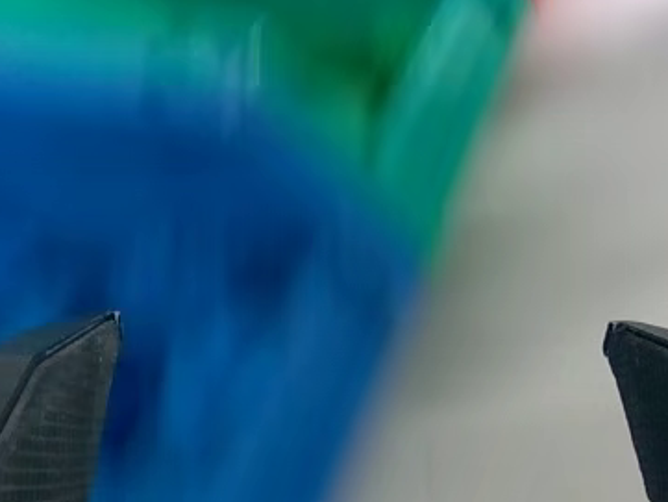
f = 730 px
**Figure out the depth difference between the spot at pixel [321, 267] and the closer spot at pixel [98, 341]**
Around 6.9 cm

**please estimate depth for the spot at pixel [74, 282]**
Around 18.0 cm

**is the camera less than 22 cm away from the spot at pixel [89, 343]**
Yes

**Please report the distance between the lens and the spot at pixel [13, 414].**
Around 6.6 cm

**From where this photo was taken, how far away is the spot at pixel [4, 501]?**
Around 6.2 cm

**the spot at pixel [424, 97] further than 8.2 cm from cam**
Yes

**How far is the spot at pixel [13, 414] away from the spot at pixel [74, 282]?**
Around 11.9 cm

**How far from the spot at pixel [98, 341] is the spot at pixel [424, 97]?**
Around 12.4 cm

